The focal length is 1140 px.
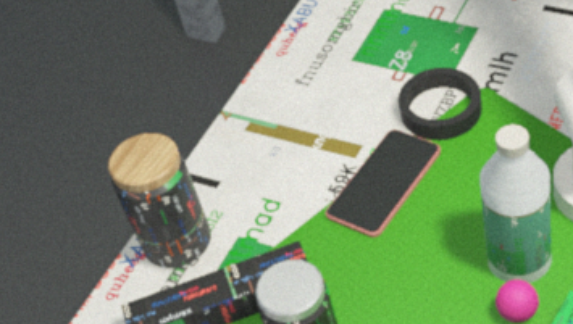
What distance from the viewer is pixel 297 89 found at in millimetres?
1400

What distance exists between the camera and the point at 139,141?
1.184 m

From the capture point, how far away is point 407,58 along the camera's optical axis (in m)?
1.401

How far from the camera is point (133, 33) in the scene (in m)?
2.777

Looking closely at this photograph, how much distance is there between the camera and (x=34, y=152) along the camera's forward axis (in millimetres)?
2559

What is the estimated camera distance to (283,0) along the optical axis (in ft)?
9.049

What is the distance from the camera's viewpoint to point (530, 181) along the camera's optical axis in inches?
41.16

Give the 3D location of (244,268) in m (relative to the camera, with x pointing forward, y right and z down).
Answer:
(1.179, -0.043, 0.109)

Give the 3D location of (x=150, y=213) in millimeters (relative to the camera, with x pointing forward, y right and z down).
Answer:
(1173, -136, 52)

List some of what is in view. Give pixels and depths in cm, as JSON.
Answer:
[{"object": "jar", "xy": [297, 316], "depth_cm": 105.5}]

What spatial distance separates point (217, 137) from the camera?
4.494ft
